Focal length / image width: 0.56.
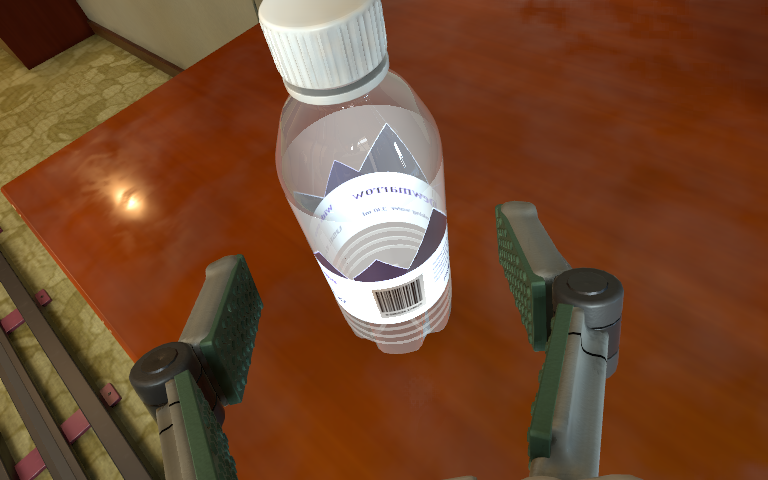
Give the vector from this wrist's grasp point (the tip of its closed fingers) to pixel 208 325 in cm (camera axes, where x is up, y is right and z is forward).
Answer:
(-1.4, -4.6, -3.4)

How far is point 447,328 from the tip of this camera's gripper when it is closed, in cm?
9.3

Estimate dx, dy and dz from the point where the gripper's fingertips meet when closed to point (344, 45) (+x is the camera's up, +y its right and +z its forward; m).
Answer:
(0.057, -0.006, -0.051)

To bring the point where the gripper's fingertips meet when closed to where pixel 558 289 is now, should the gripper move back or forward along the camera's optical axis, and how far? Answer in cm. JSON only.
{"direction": "back", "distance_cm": 5.0}

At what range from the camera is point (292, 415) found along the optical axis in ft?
0.721

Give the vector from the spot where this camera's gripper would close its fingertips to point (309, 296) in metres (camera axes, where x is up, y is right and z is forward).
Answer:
(-0.023, -0.040, 0.102)

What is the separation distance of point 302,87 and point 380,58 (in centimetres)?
2.2

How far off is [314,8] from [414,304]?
0.121 m

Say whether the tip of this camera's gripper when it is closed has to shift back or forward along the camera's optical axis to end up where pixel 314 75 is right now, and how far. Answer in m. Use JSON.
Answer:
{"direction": "back", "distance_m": 0.045}

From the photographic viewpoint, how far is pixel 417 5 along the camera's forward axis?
1.457 ft

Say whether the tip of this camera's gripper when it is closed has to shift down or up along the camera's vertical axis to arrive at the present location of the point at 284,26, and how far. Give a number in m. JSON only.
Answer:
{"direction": "up", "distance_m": 0.061}

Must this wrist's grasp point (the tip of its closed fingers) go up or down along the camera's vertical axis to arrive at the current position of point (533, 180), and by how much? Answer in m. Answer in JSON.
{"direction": "up", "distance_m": 0.049}

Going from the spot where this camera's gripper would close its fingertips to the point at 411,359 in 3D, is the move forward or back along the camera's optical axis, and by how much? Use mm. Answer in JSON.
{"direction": "forward", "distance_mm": 70}

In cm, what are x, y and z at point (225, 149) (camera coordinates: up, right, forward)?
(7.3, -12.7, 35.4)

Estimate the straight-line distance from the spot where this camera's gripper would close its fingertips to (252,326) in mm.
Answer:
47

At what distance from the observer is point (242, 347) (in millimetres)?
139

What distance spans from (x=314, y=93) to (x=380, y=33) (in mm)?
23

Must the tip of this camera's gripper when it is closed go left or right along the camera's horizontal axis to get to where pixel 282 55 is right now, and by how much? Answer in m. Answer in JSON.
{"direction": "left", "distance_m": 0.022}

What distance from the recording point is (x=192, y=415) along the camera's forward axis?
9.6 centimetres

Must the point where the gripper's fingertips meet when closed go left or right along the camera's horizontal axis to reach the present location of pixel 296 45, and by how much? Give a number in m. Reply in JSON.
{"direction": "left", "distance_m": 0.018}
